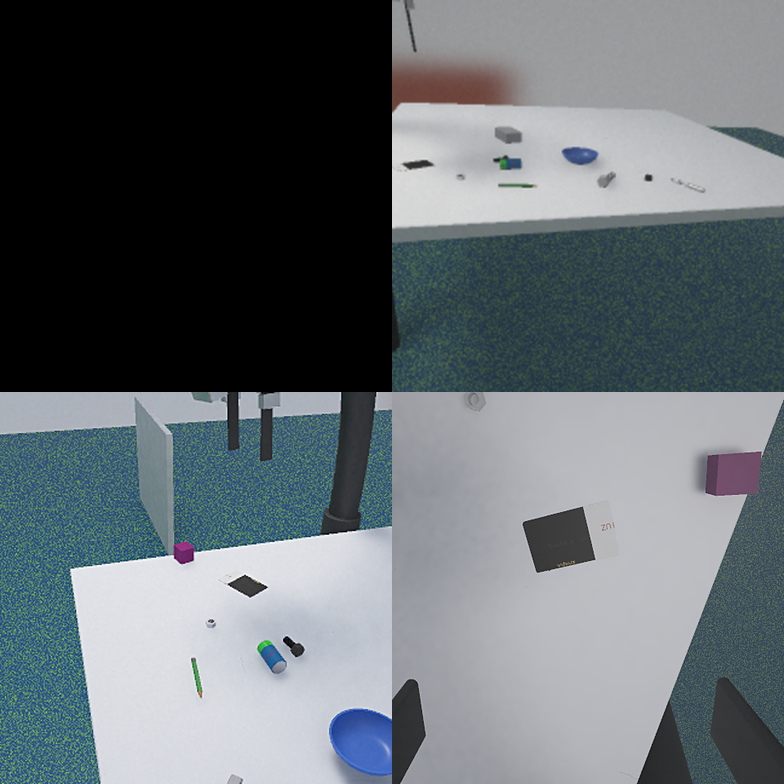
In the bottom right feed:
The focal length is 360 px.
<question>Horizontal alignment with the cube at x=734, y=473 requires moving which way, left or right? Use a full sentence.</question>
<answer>Relative to the gripper, the cube at x=734, y=473 is on the right.</answer>
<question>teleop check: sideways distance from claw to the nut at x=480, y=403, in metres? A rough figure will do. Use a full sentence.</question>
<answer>To be in line with the nut at x=480, y=403, the fingertips should slide 0.07 metres left.</answer>
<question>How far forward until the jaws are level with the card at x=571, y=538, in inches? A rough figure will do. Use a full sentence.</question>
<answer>Along where the gripper points, the separation between its tips and the card at x=571, y=538 is 10 inches.</answer>
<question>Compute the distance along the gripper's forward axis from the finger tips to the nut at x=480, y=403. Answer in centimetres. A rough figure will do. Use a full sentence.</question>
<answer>The forward offset of the nut at x=480, y=403 from the gripper's fingertips along the gripper's pointing direction is 25 centimetres.</answer>
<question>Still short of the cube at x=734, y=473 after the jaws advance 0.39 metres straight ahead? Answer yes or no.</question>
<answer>No.</answer>
